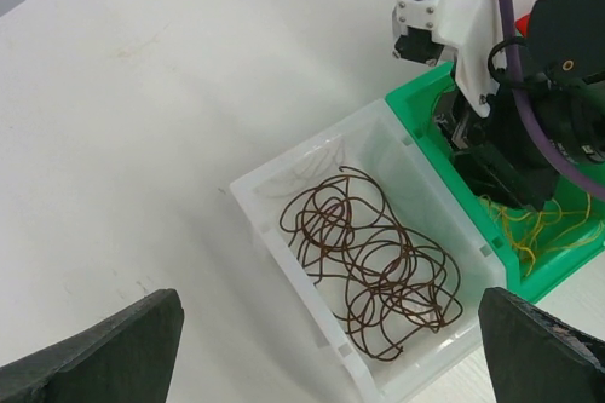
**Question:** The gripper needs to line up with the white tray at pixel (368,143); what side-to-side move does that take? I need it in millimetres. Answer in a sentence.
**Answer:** The horizontal offset in the image from the tool tip to the white tray at pixel (368,143) is 27 millimetres to the right.

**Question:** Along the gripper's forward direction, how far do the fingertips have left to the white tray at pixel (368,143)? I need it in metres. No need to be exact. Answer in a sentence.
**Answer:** Ignoring sideways offset, the white tray at pixel (368,143) is ahead of the fingertips along the approach axis by 0.21 metres.

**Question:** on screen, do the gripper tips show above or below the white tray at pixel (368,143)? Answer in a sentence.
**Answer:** In the 2D image, the gripper tips are below the white tray at pixel (368,143).

